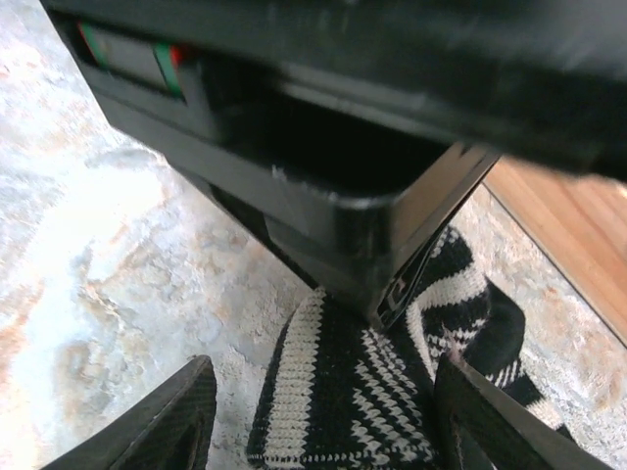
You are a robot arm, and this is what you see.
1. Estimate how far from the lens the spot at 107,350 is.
0.116m.
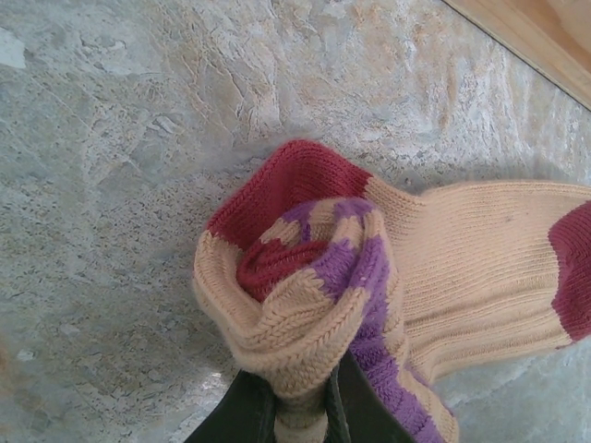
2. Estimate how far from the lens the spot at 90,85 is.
0.091m.
